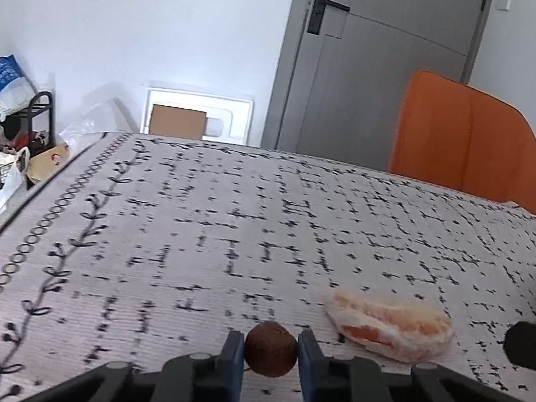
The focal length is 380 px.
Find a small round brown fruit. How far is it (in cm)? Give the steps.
Location: (269, 346)
Opposite edges: (251, 369), (288, 332)
Size in pixels = √((288 - 251)² + (369 - 332)²) = 52 px
Physical size ≈ 1.9 cm
Distance from the camera = focal length × physical size / size in pixels = 380 × 1.9 / 52 = 13.9 cm
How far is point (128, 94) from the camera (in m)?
1.466
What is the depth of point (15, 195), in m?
1.228
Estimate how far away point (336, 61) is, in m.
1.439
